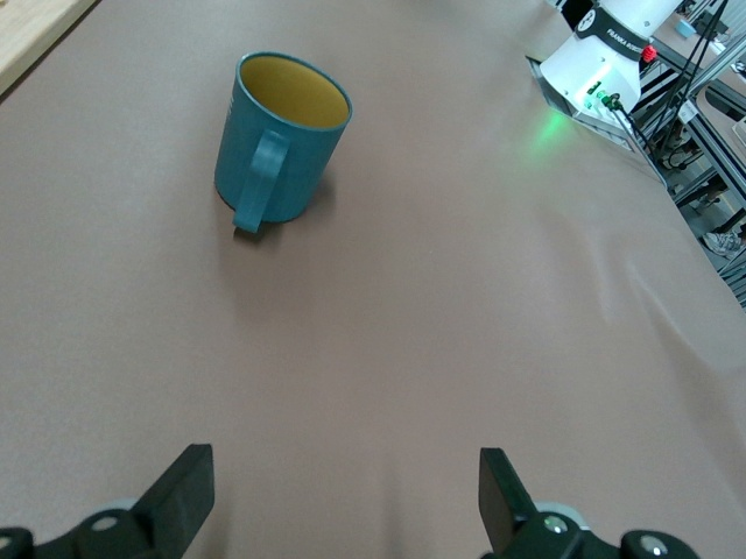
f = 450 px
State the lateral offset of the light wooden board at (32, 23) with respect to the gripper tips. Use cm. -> 24.7 centimetres left or so.
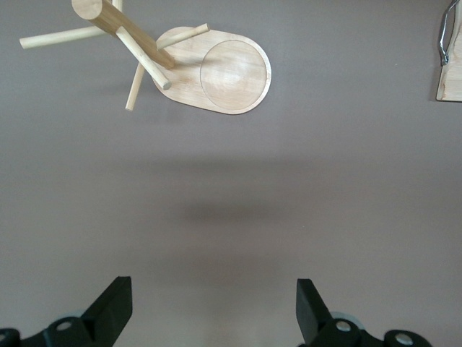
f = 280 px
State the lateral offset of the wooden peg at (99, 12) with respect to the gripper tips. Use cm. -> 9.6 centimetres left or so.
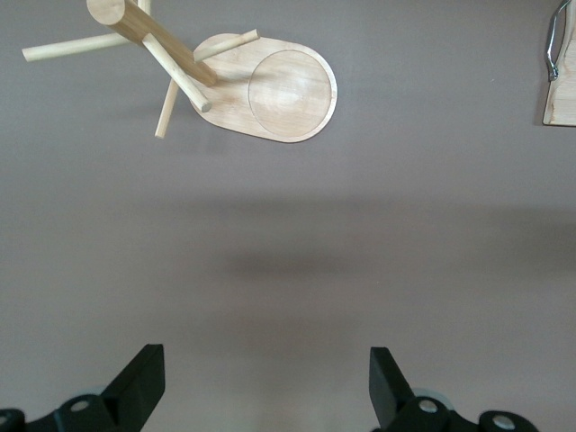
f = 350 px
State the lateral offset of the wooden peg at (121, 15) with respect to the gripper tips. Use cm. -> 9.8 centimetres left or so.
